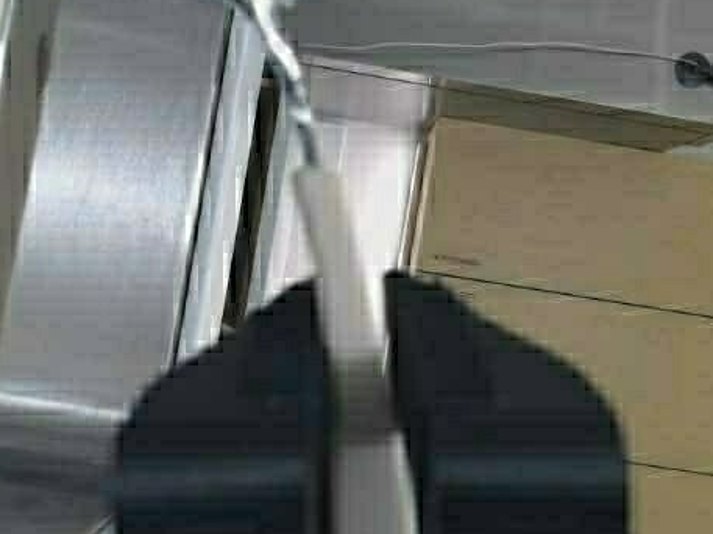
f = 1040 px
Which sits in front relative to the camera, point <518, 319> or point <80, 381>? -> Point <80, 381>
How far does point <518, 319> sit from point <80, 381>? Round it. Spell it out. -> One hundred forty-nine centimetres
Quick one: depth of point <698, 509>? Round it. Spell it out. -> Two hundred eleven centimetres
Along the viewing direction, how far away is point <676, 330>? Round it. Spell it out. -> Two hundred eleven centimetres
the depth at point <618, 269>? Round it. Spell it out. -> Two hundred ten centimetres
